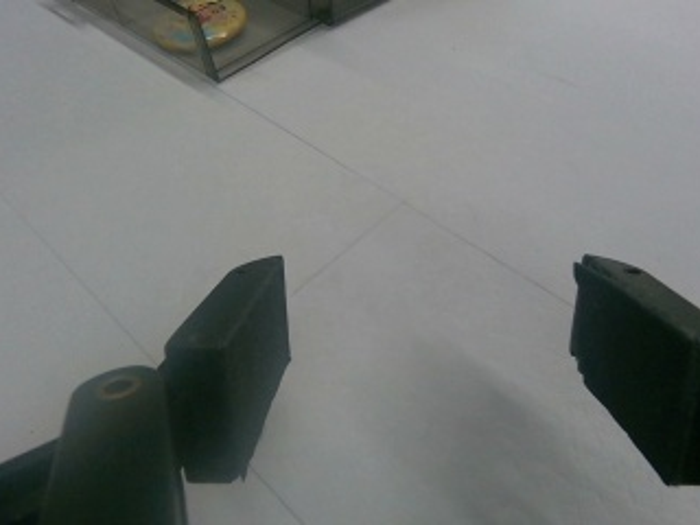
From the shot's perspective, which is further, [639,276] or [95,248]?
[95,248]

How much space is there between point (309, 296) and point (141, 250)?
5.9 cm

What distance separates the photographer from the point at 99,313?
14.7 cm

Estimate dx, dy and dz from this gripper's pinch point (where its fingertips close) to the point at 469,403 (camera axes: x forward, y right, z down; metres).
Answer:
(0.012, 0.014, 0.031)

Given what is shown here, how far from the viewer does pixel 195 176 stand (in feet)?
0.593

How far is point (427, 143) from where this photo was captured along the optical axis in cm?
18.7

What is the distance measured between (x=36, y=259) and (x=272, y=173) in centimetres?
8.1

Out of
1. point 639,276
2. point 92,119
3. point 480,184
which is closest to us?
point 639,276

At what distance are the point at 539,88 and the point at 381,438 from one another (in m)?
0.169

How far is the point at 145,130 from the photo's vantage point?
0.199 metres

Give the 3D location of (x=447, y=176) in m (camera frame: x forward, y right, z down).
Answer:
(0.175, 0.037, -0.032)

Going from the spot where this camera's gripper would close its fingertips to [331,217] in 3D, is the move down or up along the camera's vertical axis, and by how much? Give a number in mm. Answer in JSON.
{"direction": "up", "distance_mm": 22}

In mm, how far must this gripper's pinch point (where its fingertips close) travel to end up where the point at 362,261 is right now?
45

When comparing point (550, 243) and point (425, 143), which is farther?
point (425, 143)

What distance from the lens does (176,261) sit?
15.7cm

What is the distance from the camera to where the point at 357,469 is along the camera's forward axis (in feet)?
0.380

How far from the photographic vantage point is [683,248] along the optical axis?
151mm

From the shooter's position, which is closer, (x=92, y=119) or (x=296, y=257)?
(x=296, y=257)

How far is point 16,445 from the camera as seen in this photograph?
0.125 metres

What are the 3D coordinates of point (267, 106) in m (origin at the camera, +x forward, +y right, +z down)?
(0.205, -0.034, -0.067)

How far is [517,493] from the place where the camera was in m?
0.110

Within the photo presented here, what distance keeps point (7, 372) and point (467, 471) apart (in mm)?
126

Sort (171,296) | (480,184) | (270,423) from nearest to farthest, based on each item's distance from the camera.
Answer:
(270,423), (171,296), (480,184)

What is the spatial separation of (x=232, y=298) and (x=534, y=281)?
3.98 inches

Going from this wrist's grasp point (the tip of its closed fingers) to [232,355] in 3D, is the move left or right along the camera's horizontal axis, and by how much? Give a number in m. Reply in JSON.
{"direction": "left", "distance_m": 0.035}

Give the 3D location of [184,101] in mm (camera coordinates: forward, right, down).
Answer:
(209, -70, -69)

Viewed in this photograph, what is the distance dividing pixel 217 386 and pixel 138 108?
17.7cm
